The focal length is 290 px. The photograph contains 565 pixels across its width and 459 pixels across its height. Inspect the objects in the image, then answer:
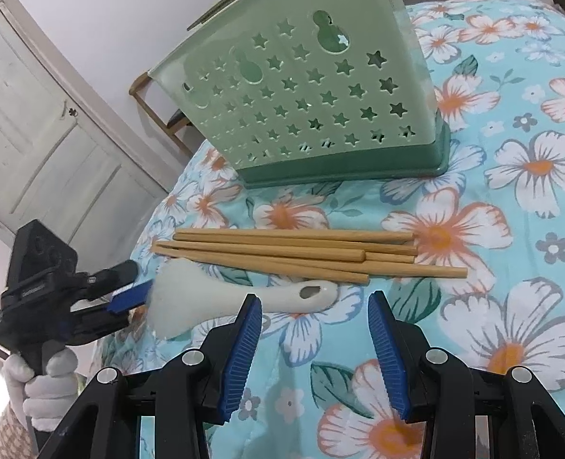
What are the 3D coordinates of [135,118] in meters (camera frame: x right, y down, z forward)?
(-0.778, -0.568, 1.309)

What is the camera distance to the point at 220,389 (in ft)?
0.229

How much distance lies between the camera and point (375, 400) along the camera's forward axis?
0.329 ft

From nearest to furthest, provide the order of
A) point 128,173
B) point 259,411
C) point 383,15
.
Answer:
point 383,15
point 259,411
point 128,173

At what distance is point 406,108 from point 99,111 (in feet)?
5.297

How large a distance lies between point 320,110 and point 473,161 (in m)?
0.094

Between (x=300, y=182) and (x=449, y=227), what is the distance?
0.116 m

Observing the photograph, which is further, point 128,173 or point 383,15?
point 128,173

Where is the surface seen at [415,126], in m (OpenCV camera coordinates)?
(0.070, -0.056, 0.138)

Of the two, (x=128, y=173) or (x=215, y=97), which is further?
(x=128, y=173)

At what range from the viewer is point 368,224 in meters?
0.156

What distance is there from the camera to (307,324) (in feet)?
0.464

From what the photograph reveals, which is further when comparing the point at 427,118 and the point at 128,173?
the point at 128,173

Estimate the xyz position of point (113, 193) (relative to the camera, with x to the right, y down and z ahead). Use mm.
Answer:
(-950, -194, 1435)

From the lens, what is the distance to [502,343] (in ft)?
0.270

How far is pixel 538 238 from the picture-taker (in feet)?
0.305

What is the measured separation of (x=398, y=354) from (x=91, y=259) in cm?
171.9

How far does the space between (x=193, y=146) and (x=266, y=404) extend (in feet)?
4.806

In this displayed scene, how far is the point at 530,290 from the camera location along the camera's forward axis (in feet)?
0.278

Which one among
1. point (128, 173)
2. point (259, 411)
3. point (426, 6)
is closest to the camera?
point (259, 411)

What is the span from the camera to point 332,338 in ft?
0.425

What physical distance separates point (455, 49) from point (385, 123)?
0.147 metres

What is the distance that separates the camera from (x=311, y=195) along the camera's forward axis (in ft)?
0.651
